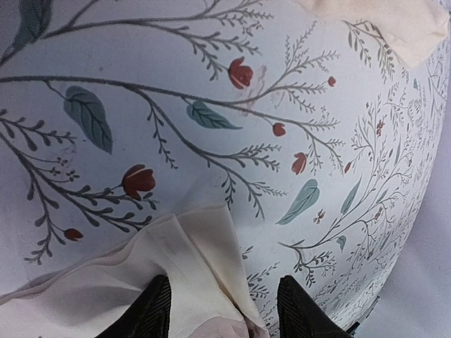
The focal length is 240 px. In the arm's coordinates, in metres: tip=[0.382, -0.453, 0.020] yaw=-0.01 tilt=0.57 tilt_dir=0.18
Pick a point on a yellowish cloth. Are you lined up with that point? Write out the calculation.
Yellowish cloth: at (412, 26)
Spot straight below the gripper: (211, 272)
Offset right in the picture ≈ 0.108 m
Offset up in the picture ≈ 0.122 m
Picture right, in the arm's axes = (cos(yaw), sin(yaw)) = (cos(-0.01), sin(-0.01)) = (1.000, -0.010)
Picture up, in the arm's axes = (-sin(yaw), cos(yaw)) = (0.010, 1.000)
Move = offset right × picture right + offset up × picture up = 0.108 × (1.000, -0.010) + 0.122 × (0.010, 1.000) = (0.109, 0.121) m
Goal = tip + move = (0.382, -0.453) + (0.109, 0.121) = (0.491, -0.332) m
Length of the move = √(0.109² + 0.121²) = 0.163 m
Lined up (within 0.02 m)? 0.163 ≥ 0.02, so no
